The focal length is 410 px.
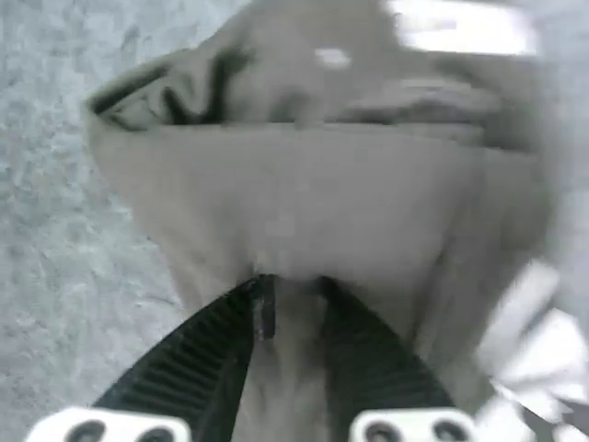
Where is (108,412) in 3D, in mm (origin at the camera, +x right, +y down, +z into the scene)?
(-34, 34, 74)

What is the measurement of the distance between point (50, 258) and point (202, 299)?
0.170ft

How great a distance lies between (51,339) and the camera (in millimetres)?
147

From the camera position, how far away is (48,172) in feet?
0.423

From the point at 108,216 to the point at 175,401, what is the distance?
0.075 meters

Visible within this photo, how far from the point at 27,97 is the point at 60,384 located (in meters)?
0.102

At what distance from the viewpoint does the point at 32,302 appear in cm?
14.2

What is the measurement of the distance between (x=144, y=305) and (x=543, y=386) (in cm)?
14.9

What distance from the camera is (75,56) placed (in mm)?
120

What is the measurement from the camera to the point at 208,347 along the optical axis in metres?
0.098

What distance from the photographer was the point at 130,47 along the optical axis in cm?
12.0

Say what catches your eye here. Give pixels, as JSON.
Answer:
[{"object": "dark green shirt", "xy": [304, 193]}]

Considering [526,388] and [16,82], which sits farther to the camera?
[526,388]

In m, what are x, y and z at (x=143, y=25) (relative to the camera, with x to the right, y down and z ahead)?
(-0.045, -0.056, 0.118)

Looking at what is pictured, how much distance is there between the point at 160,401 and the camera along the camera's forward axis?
0.080 metres

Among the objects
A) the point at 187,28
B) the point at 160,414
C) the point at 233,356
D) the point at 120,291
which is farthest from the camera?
the point at 120,291

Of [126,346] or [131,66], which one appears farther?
[126,346]

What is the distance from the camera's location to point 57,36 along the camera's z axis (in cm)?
11.8
